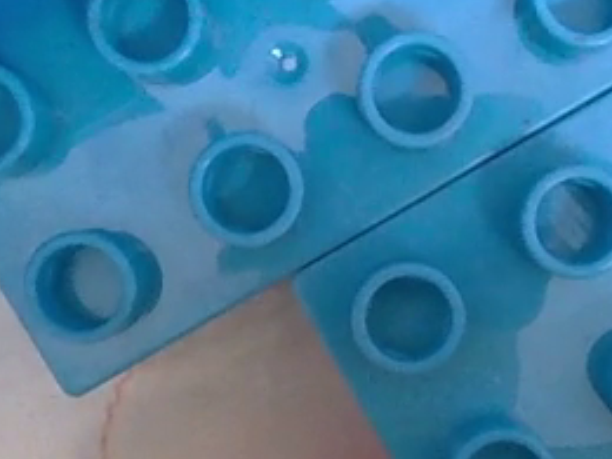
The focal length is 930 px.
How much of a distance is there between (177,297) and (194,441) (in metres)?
0.025

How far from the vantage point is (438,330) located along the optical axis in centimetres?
7.9

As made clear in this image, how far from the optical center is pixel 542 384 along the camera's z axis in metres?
0.079

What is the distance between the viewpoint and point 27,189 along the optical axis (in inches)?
3.23

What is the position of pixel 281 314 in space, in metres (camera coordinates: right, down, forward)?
(-0.003, 0.009, 0.099)

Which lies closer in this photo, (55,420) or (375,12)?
(375,12)

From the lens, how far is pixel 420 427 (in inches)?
3.16

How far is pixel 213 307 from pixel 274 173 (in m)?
0.013

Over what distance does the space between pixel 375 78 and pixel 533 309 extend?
24 mm

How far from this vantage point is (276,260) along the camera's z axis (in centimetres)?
8.1

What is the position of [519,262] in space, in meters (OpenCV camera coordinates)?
(0.019, 0.003, 0.080)

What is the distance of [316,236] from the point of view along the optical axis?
81 mm

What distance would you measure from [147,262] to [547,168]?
3.5 centimetres

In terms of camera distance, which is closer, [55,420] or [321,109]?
[321,109]

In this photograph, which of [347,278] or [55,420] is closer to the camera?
[347,278]

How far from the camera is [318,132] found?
0.080m

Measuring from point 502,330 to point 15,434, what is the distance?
2.17 inches

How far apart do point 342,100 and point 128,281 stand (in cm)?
2.4

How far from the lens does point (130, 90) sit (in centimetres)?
8.1

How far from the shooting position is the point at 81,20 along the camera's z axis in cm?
8.1

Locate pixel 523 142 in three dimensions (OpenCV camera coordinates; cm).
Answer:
(1.9, -0.7, 8.0)
